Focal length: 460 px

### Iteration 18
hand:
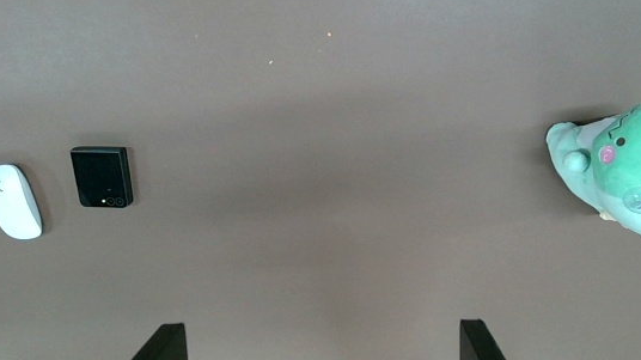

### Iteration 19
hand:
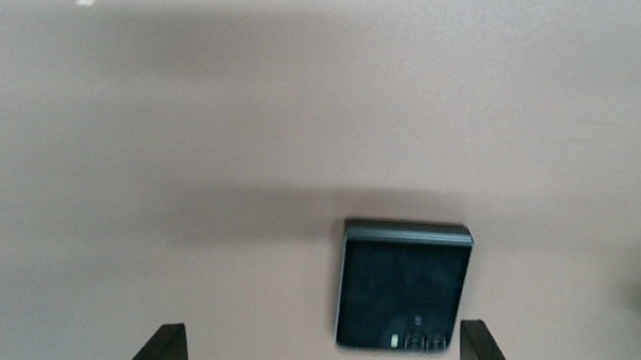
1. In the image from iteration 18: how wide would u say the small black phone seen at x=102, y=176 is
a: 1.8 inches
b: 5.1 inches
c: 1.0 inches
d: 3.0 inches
d
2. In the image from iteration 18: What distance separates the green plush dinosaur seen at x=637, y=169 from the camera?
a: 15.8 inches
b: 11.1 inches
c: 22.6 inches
a
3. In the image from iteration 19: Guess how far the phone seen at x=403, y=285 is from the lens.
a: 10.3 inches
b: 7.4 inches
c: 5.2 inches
a
